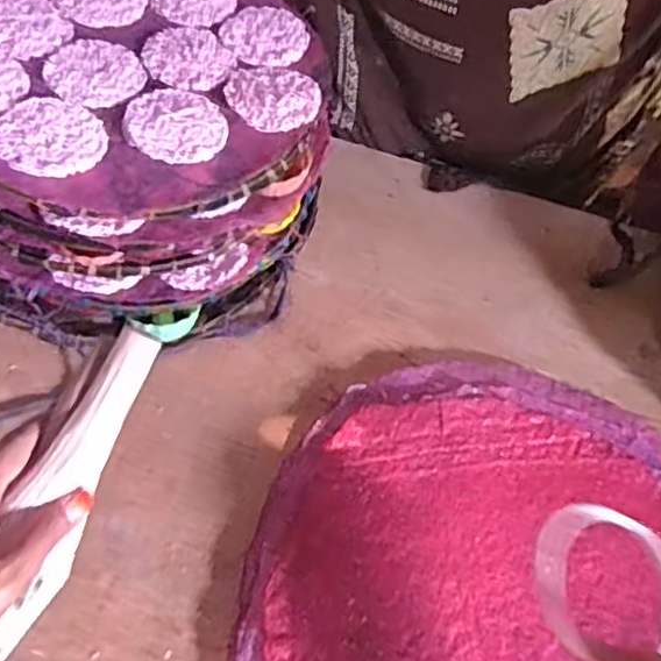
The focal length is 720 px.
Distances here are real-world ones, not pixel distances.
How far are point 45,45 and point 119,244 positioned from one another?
20.1 cm

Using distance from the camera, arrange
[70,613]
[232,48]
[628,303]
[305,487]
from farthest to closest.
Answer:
1. [628,303]
2. [232,48]
3. [305,487]
4. [70,613]

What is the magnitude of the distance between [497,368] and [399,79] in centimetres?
31.3

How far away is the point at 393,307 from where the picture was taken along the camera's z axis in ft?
2.232

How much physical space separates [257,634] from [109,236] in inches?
11.39

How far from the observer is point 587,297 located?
705mm

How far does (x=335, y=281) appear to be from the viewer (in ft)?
2.213

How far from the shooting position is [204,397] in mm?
585

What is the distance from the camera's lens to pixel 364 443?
1.877ft

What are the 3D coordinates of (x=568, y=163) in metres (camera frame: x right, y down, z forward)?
(0.253, -0.181, 0.772)

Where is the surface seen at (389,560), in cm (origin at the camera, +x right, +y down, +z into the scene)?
(3.9, 15.8, 53.6)

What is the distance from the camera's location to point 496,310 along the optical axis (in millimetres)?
697

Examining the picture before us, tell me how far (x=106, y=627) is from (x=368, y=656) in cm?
17.3

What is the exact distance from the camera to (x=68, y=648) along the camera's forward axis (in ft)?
1.598

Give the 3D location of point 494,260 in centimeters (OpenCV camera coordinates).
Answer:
(16.1, -7.3, 72.6)

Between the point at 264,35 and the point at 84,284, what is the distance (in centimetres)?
28.3

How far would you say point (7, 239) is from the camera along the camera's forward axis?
0.549m

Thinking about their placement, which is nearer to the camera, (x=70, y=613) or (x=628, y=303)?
(x=70, y=613)

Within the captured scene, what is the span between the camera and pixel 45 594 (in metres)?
0.417

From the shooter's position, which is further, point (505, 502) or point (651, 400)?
point (651, 400)

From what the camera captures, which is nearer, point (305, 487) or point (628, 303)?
point (305, 487)

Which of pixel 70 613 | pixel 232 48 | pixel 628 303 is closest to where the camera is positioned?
pixel 70 613

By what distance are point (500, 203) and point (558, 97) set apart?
0.121 metres
